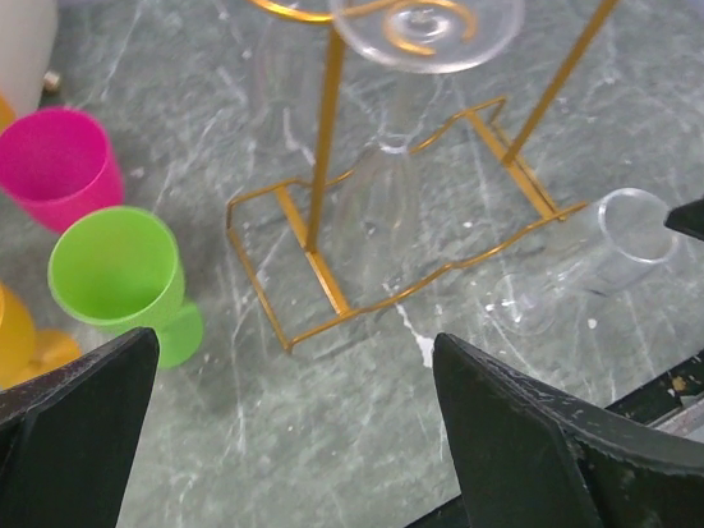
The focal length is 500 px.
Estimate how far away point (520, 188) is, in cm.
56.2
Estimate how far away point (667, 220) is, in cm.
32.8
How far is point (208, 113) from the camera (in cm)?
58.0
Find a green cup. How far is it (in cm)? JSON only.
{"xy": [115, 266], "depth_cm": 38.6}
